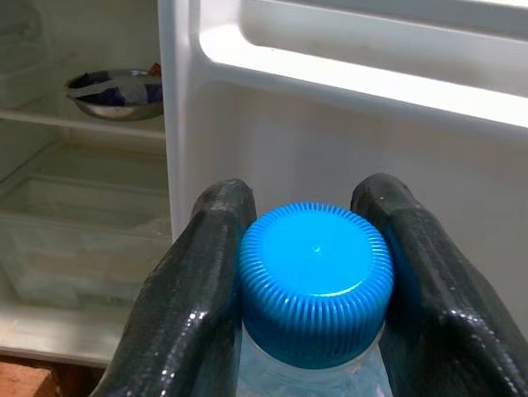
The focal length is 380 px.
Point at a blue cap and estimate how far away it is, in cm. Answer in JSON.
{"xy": [317, 269], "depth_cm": 6.7}
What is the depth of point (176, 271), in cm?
6.3
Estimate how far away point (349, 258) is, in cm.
6.9
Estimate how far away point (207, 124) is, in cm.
24.3
